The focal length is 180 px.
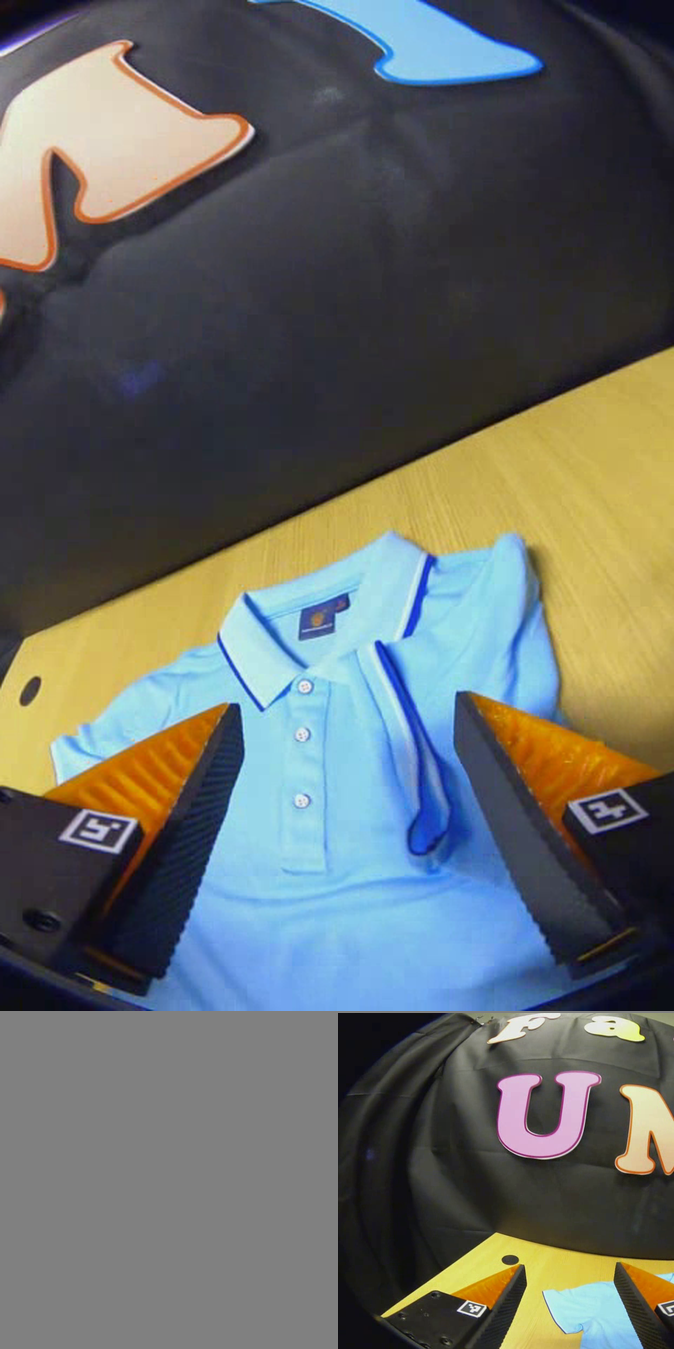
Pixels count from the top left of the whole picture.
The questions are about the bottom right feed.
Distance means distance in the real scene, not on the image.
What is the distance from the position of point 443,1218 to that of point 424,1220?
0.147 metres

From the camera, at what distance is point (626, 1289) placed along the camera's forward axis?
7.6 centimetres

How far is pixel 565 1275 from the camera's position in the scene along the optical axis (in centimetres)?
36.3

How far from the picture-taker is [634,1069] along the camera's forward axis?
30.7 cm

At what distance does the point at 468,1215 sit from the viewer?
62.1cm

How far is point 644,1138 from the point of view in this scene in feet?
1.049

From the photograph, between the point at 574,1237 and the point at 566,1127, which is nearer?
the point at 566,1127

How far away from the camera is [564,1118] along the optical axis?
1.349 feet

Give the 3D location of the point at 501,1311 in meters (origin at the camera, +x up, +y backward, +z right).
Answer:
(-0.085, -0.076, -0.012)

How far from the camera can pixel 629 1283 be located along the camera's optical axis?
0.247 feet

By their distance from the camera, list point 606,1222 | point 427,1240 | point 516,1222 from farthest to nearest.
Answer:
point 427,1240, point 516,1222, point 606,1222

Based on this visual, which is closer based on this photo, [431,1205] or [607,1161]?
[607,1161]

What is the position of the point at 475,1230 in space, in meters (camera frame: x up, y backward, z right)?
(-0.200, -0.624, -0.126)

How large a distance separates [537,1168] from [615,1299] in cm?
43.2

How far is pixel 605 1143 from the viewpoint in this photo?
375 millimetres

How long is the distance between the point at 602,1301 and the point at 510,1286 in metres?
0.317

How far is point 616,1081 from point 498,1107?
35.6cm
